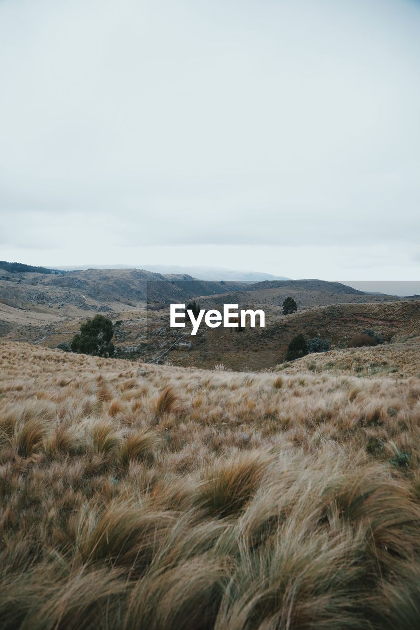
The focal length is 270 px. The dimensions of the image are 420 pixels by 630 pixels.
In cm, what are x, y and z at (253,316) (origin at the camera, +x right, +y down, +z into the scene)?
(768, 51, 4683)

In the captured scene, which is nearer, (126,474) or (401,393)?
(126,474)

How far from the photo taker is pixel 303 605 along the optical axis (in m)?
1.14

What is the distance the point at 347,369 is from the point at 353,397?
1122 centimetres

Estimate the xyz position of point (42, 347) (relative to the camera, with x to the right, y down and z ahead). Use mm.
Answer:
(-14443, 2952, 22970)

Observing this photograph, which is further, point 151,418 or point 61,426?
point 151,418

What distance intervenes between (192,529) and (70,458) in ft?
5.92

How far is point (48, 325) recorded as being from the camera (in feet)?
247

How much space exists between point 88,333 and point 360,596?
119 feet

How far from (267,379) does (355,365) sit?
33.3ft

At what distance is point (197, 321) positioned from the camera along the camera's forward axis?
4915 cm

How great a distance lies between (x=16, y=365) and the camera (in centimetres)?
1366

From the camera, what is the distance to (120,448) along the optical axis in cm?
292

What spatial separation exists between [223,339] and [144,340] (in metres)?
14.5

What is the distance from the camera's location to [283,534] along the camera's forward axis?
5.06 ft

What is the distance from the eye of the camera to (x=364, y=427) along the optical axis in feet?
11.7

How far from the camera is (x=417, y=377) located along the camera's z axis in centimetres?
862

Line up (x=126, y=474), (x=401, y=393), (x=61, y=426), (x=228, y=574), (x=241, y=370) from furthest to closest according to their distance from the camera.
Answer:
(x=241, y=370) → (x=401, y=393) → (x=61, y=426) → (x=126, y=474) → (x=228, y=574)

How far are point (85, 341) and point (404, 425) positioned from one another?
34767 mm

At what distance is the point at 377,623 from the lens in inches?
45.1

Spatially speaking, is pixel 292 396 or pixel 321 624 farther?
pixel 292 396

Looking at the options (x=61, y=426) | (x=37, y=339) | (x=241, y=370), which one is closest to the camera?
(x=61, y=426)

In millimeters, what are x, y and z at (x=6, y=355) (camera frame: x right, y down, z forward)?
(-12692, 2640, 16672)
